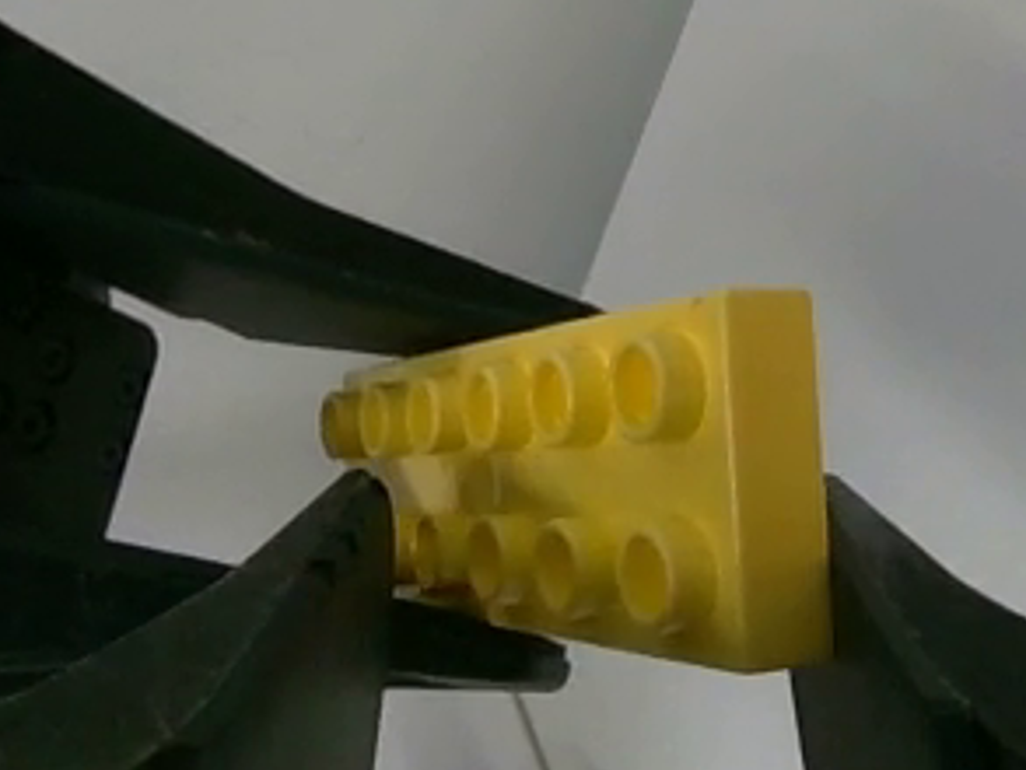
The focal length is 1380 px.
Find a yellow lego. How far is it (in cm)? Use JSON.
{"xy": [600, 477], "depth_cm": 13.3}
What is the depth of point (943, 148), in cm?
46.1
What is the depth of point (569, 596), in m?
0.131
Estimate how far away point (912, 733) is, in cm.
8.7
